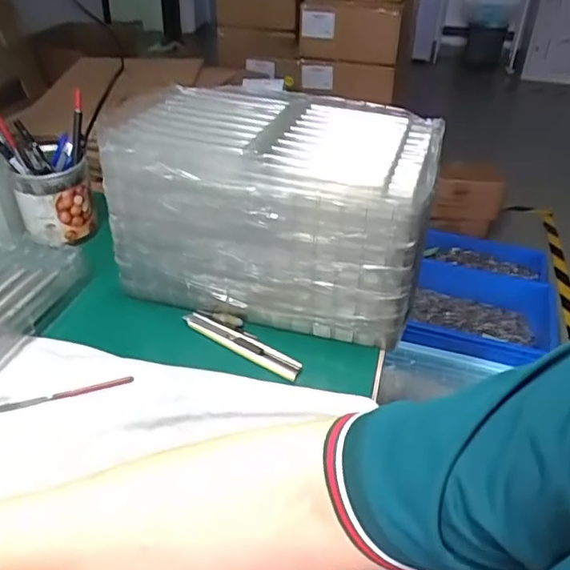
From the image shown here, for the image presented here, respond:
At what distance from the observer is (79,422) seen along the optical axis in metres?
0.446

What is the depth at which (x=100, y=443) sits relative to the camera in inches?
16.83

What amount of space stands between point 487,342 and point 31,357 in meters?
1.093

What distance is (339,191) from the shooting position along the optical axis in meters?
0.454

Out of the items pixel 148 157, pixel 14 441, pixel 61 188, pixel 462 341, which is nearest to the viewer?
pixel 14 441

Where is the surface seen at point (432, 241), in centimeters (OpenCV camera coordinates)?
(48.1, -14.2, 187.7)

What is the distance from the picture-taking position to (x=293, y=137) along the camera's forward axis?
24.33 inches

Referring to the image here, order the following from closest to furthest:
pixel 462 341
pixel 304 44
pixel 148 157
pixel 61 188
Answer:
pixel 148 157 < pixel 61 188 < pixel 462 341 < pixel 304 44

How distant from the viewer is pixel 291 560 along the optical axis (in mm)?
296

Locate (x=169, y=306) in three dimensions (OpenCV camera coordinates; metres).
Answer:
(-0.113, 0.021, 0.562)

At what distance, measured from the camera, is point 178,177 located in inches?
18.77

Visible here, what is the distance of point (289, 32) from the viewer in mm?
1698

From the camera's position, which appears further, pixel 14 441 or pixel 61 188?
pixel 61 188

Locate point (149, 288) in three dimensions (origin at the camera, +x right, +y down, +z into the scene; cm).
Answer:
(-13.1, 0.3, 55.7)

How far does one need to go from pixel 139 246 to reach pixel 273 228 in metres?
0.134

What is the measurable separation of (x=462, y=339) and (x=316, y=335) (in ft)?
2.945

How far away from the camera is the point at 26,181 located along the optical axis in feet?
1.949

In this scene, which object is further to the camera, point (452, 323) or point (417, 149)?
point (452, 323)

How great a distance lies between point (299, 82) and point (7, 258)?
1.214 meters

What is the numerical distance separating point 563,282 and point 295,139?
1536mm

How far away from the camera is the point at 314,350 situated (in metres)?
0.535

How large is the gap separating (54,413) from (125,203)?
18.7 centimetres

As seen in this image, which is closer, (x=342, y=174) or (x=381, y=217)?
(x=381, y=217)
